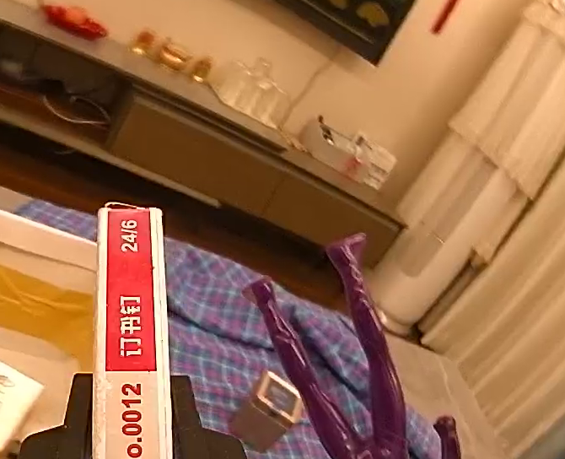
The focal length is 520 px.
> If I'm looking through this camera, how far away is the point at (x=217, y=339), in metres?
~0.560 m
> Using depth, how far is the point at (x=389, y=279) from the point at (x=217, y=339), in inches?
~65.3 in
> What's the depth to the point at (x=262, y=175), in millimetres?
~1724 mm
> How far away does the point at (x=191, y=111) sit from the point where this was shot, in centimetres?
~156.9 cm
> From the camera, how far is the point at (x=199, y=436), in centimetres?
~9.2 cm
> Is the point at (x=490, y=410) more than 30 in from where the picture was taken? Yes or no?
yes
